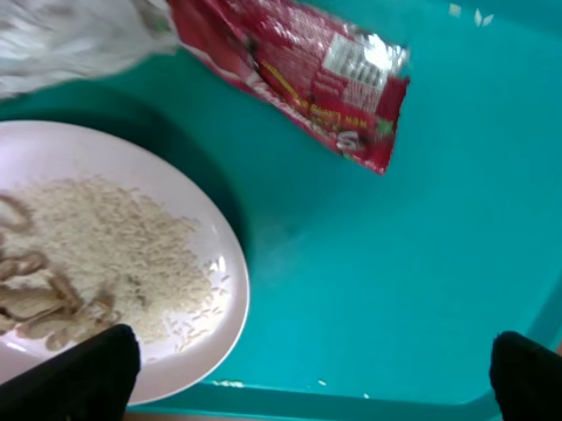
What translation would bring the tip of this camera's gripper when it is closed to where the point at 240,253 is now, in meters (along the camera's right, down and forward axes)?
(-0.030, -0.010, 0.122)

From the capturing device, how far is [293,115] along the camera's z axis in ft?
0.545

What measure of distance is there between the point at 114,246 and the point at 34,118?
7.5cm

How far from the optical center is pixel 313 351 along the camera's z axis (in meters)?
0.270

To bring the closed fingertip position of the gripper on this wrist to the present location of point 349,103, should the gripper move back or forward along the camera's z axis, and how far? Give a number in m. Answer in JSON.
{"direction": "forward", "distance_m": 0.087}

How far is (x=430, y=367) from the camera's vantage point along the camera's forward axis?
0.919ft

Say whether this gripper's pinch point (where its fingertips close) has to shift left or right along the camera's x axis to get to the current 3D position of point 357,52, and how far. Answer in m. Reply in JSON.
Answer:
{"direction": "right", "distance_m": 0.030}

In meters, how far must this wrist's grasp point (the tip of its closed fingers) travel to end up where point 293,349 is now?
0.185

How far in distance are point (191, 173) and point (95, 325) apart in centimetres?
10.8

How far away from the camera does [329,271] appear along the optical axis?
24.2 cm

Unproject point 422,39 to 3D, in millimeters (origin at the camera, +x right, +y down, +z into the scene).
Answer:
(72, -87, 186)

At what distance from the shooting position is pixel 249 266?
0.239 metres

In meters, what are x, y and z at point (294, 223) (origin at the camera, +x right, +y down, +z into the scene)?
(0.009, 0.008, 0.227)

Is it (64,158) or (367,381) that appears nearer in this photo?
(64,158)

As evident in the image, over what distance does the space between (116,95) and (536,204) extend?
250mm

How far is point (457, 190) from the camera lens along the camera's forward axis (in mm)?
220

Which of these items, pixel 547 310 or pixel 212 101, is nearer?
pixel 212 101

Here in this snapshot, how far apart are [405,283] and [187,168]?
155 mm

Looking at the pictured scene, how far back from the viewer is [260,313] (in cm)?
25.5

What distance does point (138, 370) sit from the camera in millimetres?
100

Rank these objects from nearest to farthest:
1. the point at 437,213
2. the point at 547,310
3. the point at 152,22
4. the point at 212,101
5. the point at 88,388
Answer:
the point at 88,388, the point at 152,22, the point at 212,101, the point at 437,213, the point at 547,310

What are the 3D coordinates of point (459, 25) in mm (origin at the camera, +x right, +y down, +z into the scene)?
(90, -94, 183)

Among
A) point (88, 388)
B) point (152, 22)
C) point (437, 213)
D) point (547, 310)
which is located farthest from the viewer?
point (547, 310)

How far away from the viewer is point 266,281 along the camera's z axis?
0.244 metres

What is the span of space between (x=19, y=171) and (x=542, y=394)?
23.4 centimetres

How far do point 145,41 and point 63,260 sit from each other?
12.6 cm

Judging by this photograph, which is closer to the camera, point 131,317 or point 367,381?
point 131,317
